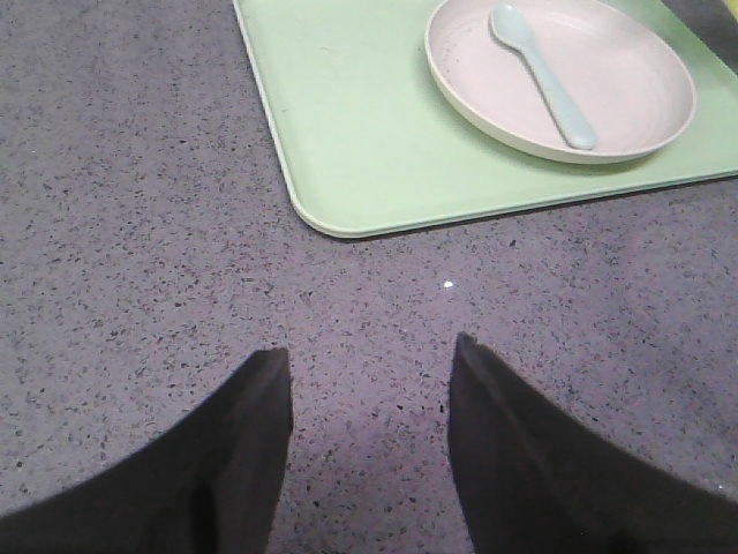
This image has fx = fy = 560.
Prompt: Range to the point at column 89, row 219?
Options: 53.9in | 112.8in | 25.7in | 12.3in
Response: 12.3in

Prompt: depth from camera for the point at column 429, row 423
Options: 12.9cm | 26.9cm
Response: 26.9cm

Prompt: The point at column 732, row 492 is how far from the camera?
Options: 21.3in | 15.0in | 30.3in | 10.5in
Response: 10.5in

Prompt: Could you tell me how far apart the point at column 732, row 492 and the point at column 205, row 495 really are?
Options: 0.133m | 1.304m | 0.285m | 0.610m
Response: 0.285m

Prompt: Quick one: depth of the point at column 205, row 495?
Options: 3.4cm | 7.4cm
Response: 7.4cm

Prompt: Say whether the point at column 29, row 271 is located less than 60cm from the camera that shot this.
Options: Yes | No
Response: Yes

